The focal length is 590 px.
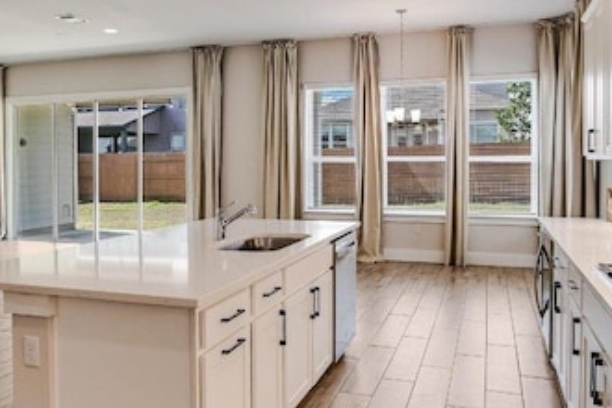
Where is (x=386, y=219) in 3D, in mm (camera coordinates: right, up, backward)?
(1037, -189, -7738)

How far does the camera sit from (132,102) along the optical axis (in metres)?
9.04

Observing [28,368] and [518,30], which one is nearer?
[28,368]

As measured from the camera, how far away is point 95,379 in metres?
2.17

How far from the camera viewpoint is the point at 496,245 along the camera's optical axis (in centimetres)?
736

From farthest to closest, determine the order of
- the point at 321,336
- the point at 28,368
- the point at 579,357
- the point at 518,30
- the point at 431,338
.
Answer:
the point at 518,30 → the point at 431,338 → the point at 321,336 → the point at 579,357 → the point at 28,368

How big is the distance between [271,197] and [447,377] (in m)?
4.60

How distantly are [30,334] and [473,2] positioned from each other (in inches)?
210

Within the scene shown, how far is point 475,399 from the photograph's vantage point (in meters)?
3.40

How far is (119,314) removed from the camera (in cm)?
211

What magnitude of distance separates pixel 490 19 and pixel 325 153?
2.69m

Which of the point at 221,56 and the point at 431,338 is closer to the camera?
the point at 431,338

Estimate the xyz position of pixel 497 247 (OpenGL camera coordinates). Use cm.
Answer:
(234, -52, -736)

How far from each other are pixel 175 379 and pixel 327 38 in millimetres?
6357

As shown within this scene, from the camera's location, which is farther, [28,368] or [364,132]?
[364,132]

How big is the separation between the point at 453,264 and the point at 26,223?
23.4 ft

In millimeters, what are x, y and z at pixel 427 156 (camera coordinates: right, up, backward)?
(1564, 626, -7688)

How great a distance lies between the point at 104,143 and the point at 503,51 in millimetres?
6129

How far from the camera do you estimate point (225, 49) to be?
8.23 m

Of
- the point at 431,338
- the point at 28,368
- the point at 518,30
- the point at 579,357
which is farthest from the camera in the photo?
the point at 518,30

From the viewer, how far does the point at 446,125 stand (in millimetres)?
7305

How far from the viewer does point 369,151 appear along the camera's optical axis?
755 centimetres

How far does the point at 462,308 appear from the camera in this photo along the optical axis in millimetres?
5332
